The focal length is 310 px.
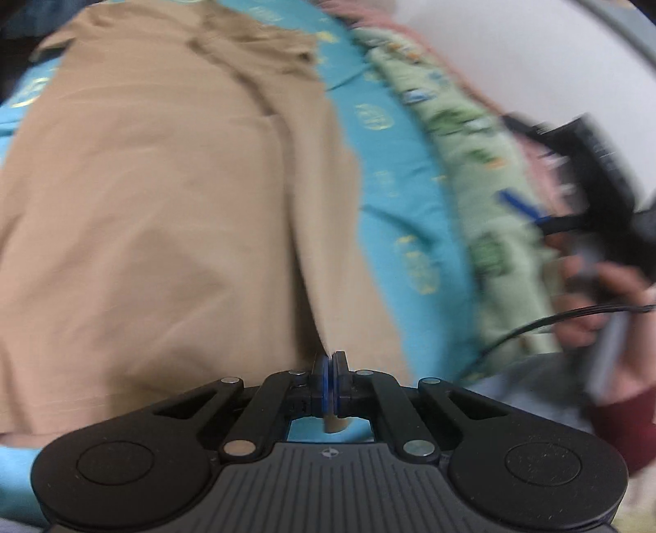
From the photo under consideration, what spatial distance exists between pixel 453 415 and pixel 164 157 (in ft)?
0.856

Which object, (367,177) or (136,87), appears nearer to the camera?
(136,87)

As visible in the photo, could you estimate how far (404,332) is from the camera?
1.003 feet

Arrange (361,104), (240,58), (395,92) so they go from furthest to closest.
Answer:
(395,92), (361,104), (240,58)

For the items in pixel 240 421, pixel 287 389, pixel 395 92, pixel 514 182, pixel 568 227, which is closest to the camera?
pixel 240 421

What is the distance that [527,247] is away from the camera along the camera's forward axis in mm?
385

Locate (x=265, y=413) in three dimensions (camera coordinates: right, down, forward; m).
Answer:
(-0.018, 0.033, 0.075)

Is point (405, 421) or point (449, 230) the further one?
point (449, 230)

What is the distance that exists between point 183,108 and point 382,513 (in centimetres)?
33.1

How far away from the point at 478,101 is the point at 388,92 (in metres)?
0.242

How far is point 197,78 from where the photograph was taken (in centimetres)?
26.6

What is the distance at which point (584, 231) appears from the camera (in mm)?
192

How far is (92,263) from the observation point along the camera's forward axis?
0.152 metres

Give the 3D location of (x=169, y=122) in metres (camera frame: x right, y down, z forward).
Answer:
(-0.150, -0.152, 0.223)

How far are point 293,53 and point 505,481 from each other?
48.9cm

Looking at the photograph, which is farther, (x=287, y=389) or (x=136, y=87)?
(x=136, y=87)

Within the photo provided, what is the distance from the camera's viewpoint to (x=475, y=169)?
454 mm

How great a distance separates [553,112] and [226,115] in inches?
34.99

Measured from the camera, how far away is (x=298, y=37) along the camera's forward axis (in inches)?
16.72

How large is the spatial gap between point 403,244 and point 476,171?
0.743 feet

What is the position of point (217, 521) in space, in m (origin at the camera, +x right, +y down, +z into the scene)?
(-0.019, 0.039, 0.038)

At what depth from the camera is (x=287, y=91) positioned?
312 millimetres

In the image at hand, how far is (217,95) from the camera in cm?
27.2
